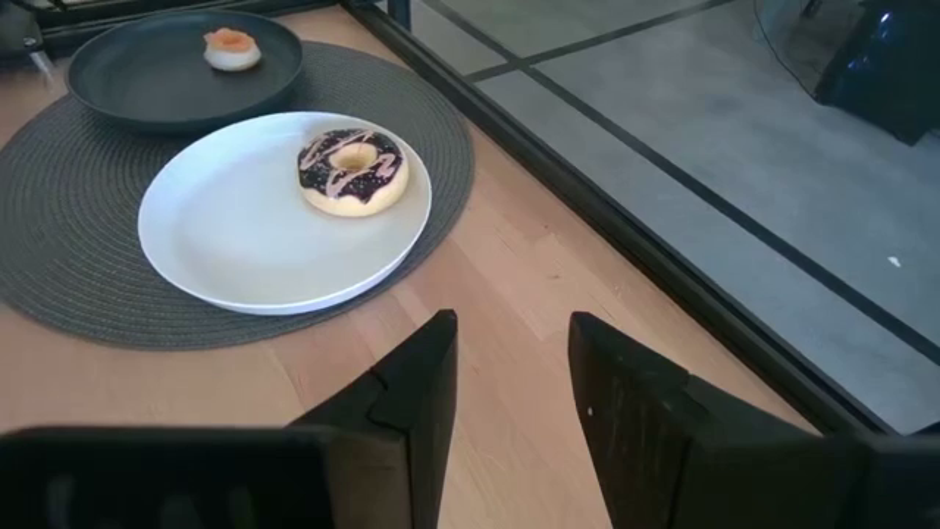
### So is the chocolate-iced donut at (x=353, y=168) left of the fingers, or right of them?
left

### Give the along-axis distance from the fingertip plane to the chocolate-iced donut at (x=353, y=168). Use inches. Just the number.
10.2

